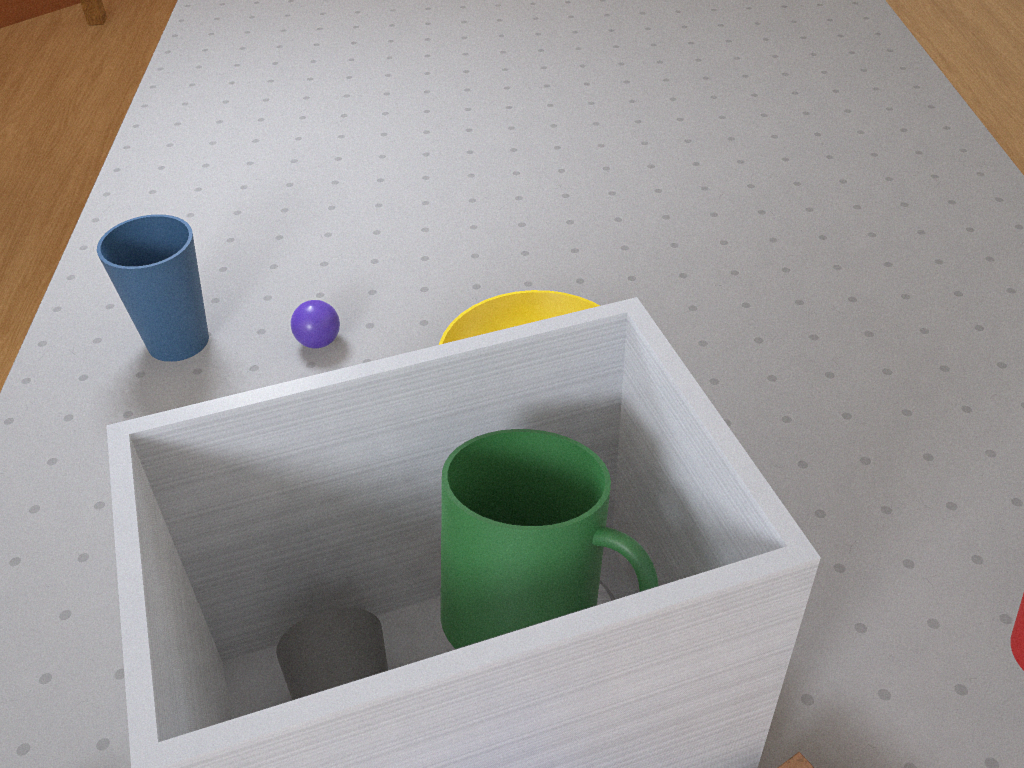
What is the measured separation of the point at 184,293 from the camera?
2.791 feet

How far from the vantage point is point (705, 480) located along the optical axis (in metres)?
0.53

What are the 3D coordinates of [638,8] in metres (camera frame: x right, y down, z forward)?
(0.176, -0.522, 1.410)

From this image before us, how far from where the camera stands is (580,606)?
1.745 feet

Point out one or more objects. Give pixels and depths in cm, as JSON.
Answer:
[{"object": "ball", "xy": [315, 324], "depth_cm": 87.3}]

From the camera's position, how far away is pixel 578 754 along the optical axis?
50.3 centimetres

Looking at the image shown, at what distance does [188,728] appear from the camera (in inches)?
18.70

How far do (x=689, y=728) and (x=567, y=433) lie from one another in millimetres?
192

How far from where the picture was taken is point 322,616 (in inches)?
24.23

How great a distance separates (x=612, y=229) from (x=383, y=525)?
0.49m

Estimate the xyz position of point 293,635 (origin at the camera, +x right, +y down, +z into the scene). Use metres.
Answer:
(-0.132, 0.152, 0.614)

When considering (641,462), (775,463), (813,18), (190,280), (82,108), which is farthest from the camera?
(82,108)

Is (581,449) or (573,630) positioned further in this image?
(581,449)

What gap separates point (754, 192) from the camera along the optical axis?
1067mm

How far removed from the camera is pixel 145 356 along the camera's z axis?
0.90m

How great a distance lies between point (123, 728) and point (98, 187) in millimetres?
668

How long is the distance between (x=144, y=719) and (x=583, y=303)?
1.862ft

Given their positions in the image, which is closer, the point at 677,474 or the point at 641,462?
the point at 677,474
